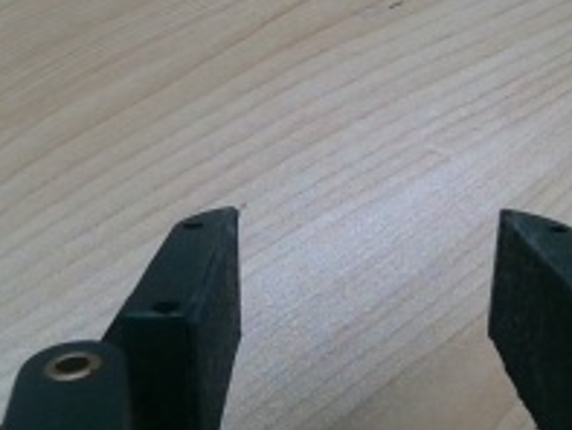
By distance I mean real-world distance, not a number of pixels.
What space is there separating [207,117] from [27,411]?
0.129 m

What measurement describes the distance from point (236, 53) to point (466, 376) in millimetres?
118

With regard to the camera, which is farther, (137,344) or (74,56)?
(74,56)

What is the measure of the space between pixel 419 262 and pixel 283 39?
0.088m

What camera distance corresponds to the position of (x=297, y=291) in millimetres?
151

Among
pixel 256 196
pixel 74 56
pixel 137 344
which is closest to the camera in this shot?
pixel 137 344

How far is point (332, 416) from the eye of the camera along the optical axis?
0.134m

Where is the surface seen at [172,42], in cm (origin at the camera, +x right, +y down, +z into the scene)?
(-3.5, -5.4, 20.0)

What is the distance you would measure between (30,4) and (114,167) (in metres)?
0.077

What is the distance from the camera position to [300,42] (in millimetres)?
200

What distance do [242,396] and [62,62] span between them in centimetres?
11.9

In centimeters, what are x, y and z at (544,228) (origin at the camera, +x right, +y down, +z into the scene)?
(3.9, 0.2, 9.3)

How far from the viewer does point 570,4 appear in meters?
0.213

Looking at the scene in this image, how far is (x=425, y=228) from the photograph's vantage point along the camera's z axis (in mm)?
161

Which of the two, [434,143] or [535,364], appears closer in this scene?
[535,364]

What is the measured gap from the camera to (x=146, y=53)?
197mm

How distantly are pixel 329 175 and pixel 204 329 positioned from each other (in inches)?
3.89

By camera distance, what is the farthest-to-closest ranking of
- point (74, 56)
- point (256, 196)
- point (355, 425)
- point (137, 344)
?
point (74, 56) → point (256, 196) → point (355, 425) → point (137, 344)

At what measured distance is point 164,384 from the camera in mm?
76

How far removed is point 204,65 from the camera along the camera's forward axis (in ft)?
0.636

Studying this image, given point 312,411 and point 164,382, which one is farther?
point 312,411

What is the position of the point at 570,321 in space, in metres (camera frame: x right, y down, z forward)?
(0.035, 0.013, 0.076)

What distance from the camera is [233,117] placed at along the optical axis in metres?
0.182
